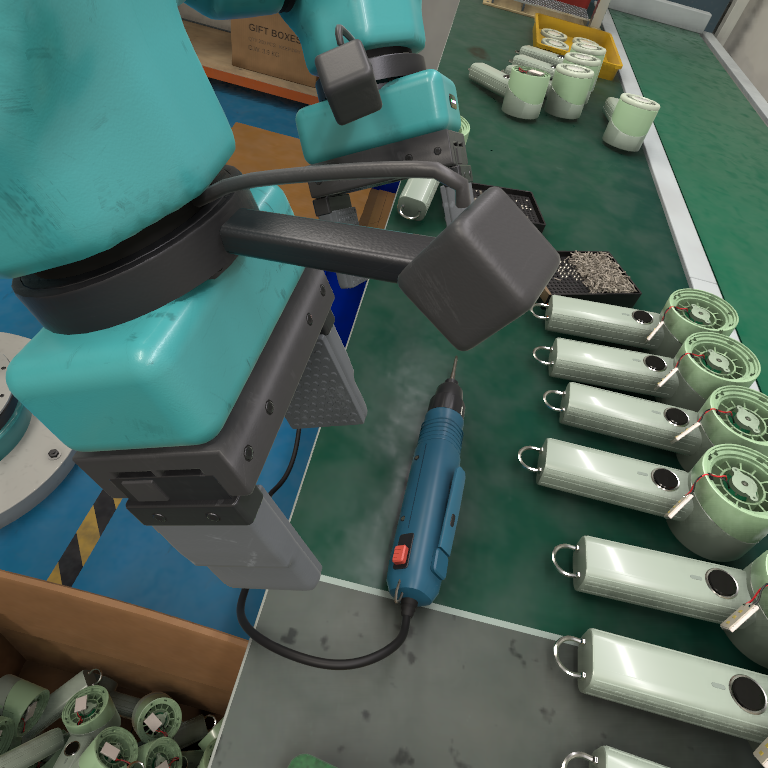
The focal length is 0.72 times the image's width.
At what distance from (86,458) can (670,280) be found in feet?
2.218

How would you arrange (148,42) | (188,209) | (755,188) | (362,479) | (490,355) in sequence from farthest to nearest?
1. (755,188)
2. (490,355)
3. (362,479)
4. (188,209)
5. (148,42)

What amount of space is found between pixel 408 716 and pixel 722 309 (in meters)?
0.453

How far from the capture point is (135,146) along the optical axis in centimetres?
12.1

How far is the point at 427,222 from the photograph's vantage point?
64.9cm

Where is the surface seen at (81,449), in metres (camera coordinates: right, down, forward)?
(-0.085, 0.018, 0.158)

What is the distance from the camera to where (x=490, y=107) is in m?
0.921

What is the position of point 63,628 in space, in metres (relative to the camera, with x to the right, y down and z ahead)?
(-0.418, 0.319, 0.730)

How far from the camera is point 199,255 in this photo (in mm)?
139

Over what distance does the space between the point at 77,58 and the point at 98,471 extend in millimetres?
109

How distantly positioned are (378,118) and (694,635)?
0.388 metres

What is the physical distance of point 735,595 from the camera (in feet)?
1.154

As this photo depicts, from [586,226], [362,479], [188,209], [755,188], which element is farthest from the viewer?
[755,188]

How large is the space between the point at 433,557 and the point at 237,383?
0.730 ft

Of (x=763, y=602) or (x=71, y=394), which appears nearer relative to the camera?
(x=71, y=394)

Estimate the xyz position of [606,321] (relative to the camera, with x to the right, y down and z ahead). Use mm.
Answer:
(212, -59, 533)

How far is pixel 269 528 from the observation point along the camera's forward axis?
17.6 cm

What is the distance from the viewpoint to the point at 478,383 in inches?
19.30

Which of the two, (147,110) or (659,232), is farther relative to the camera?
(659,232)

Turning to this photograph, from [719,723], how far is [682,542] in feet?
0.430

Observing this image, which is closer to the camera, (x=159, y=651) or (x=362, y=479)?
(x=362, y=479)

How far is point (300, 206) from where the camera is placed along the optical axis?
1.340m

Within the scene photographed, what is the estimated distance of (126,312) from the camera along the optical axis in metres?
0.137
